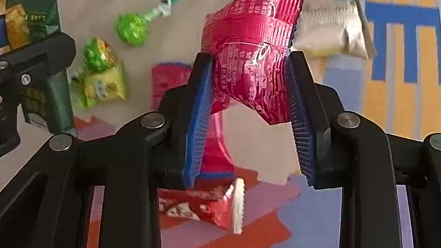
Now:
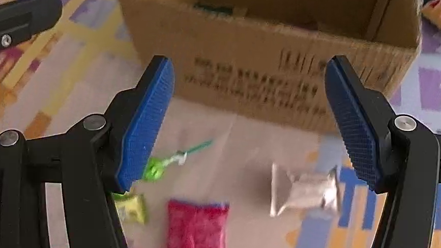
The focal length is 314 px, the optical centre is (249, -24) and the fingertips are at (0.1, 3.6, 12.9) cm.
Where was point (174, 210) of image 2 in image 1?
[158, 74]
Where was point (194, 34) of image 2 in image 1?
out of view
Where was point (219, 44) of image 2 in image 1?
out of view
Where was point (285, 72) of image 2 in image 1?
out of view
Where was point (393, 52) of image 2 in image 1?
out of view
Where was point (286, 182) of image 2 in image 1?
[292, 14]
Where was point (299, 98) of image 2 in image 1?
out of view
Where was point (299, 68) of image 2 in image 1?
out of view
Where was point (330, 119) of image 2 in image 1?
out of view
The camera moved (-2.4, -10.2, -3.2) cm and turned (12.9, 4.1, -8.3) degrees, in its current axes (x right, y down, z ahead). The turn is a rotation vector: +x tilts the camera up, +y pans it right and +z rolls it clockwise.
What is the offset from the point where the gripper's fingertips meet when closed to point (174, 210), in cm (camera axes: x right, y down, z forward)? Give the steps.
Match in image 1: (158, 74)
Lens distortion: too large to triangulate
Estimated depth ≈ 20.9 cm
Right of the camera ≈ -6.4 cm
Down from the camera ≈ 20.1 cm
From the fingertips = (right, down, depth) - fingertips = (-6.4, 20.1, 20.9) - (0.1, 3.6, 12.9) = (-6.5, 16.5, 8.0) cm
Between the fingers? no
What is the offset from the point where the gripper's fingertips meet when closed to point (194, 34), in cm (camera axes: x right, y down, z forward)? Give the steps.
Match in image 1: out of view, so can't triangulate
Estimated depth ≈ 22.7 cm
Right of the camera ≈ -4.1 cm
Down from the camera ≈ 4.3 cm
From the fingertips = (right, down, depth) - fingertips = (-4.1, 4.3, 22.7) - (0.1, 3.6, 12.9) = (-4.2, 0.7, 9.8) cm
Between the fingers? no
